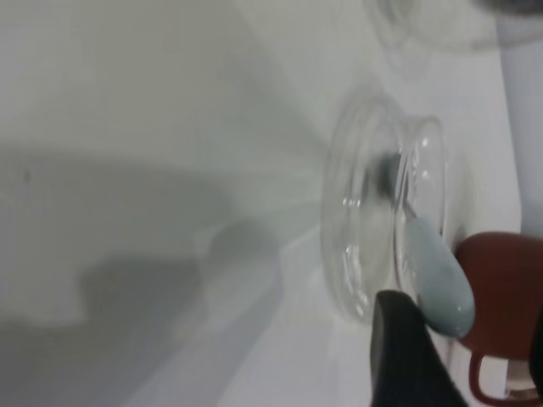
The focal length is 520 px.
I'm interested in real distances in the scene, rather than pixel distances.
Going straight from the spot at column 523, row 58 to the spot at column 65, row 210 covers 60.7 cm.
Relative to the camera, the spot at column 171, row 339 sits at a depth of 11.1 cm.
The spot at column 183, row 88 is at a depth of 10.9 cm.
